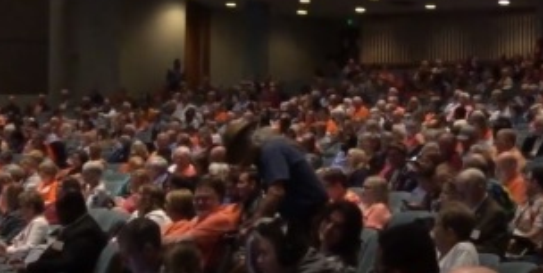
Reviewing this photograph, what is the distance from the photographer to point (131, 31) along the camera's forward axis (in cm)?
2903

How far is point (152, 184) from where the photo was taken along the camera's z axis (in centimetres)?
1220

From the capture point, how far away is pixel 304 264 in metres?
6.13

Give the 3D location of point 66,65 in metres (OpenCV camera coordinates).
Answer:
(-3.46, -1.21, 28.64)

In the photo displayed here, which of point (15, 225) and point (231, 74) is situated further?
point (231, 74)

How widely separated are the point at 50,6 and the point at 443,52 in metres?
7.75

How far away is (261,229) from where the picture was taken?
20.9ft

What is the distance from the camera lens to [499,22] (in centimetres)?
3049

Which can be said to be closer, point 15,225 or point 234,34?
point 15,225

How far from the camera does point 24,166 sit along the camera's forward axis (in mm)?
14448

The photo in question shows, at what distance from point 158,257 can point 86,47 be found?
71.2ft

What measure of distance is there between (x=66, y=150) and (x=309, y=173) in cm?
1120

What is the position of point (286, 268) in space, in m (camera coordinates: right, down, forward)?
(0.06, 0.48, 6.18)

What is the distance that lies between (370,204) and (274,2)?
2050 centimetres

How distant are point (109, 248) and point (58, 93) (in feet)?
64.5

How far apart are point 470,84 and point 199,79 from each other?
8595mm

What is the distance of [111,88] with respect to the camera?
28.7 m

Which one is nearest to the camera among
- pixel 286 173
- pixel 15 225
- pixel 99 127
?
pixel 286 173

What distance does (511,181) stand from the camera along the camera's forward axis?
34.1 feet

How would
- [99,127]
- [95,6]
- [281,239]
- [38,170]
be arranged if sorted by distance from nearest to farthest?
[281,239] → [38,170] → [99,127] → [95,6]

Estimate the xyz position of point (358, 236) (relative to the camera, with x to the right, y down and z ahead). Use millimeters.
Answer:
(335, 387, 6501)

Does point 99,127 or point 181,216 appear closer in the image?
point 181,216

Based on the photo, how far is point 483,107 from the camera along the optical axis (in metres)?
17.9
